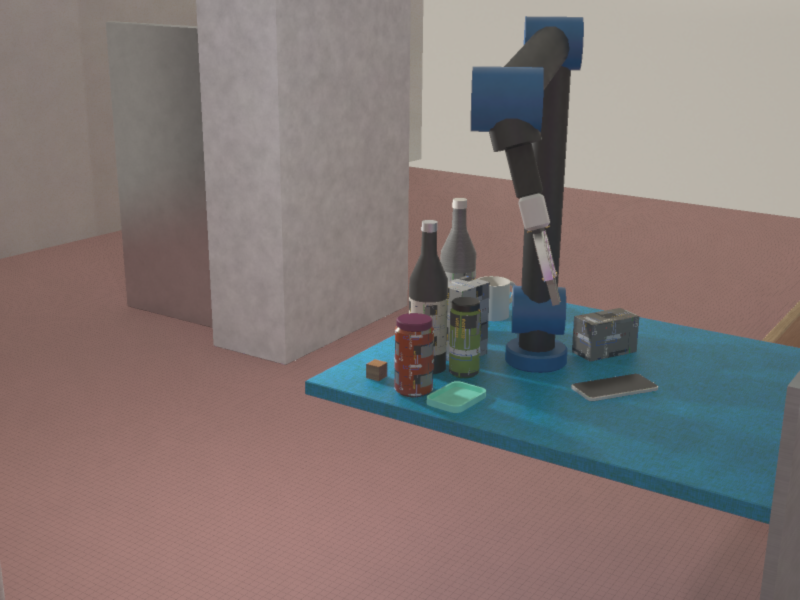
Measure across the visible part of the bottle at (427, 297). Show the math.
Actual size ≈ 7.4 cm
Endpoints: (409, 297), (447, 297)
Apparent size = 447 - 409 = 38 px
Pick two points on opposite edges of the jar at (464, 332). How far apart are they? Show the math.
Actual size ≈ 16.0 cm
Endpoints: (463, 378), (466, 297)
Apparent size = √((466 - 463)² + (378 - 297)²) = 81 px
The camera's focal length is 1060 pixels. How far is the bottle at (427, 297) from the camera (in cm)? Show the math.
Depth = focal length · actual size / apparent size = 1060 · 7.4 / 38 = 206.4 cm
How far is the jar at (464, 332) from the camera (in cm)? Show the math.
Depth = focal length · actual size / apparent size = 1060 · 16.0 / 81 = 209.4 cm
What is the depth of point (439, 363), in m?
2.102
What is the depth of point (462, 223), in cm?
223.0
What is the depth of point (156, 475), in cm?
305.7
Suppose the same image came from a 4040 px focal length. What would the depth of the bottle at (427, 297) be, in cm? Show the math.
Depth = focal length · actual size / apparent size = 4040 · 7.4 / 38 = 786.7 cm
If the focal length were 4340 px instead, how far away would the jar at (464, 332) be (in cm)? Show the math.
Depth = focal length · actual size / apparent size = 4340 · 16.0 / 81 = 857.3 cm
